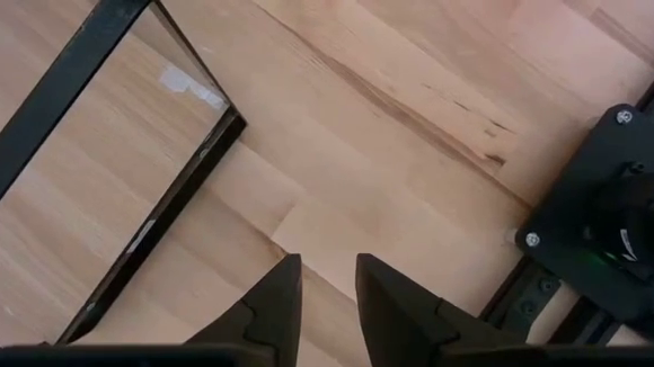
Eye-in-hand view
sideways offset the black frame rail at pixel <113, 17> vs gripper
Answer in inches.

Left: 2.4 inches

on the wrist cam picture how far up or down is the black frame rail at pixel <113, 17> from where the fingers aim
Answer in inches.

Up: 2.7 inches

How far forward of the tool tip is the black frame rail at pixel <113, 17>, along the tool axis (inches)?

Approx. 0.6 inches

